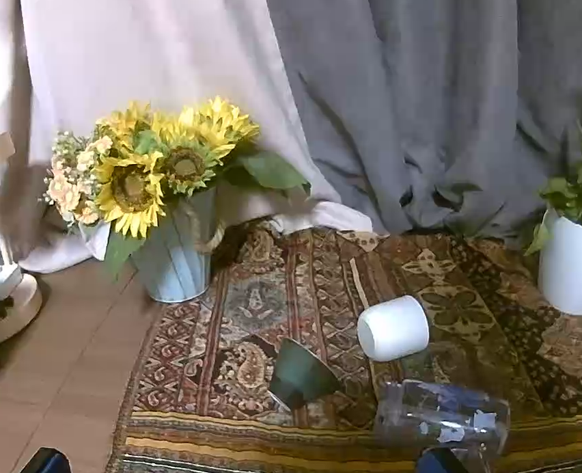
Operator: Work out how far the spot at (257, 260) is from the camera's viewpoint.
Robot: 68.0 cm
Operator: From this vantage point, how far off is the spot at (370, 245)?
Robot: 68.5 cm
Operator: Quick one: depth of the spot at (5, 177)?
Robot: 62.1 cm
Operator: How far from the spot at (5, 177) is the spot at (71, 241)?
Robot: 18.0 cm
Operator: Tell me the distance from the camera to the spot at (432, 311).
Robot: 55.3 cm
